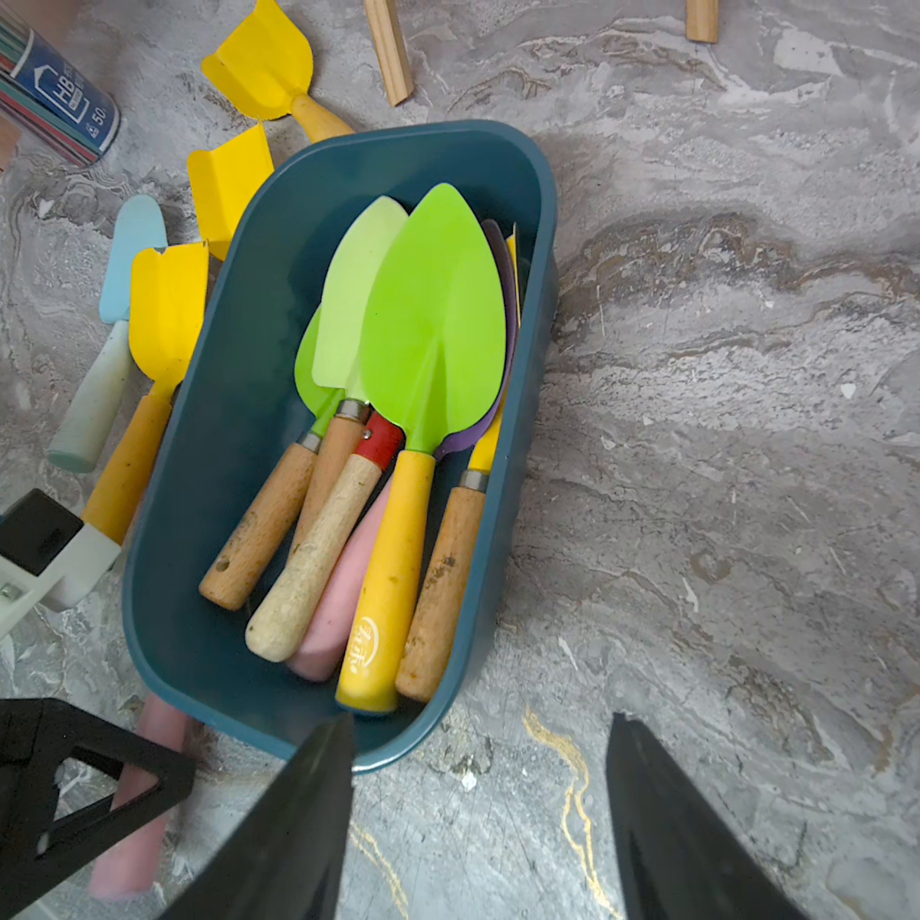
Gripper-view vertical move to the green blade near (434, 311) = up
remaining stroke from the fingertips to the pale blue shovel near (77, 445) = 21.6 cm
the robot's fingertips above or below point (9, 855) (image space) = above
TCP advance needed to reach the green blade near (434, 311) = 17.9 cm
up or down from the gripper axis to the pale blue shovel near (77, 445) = down
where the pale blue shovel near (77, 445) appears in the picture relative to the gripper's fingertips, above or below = above
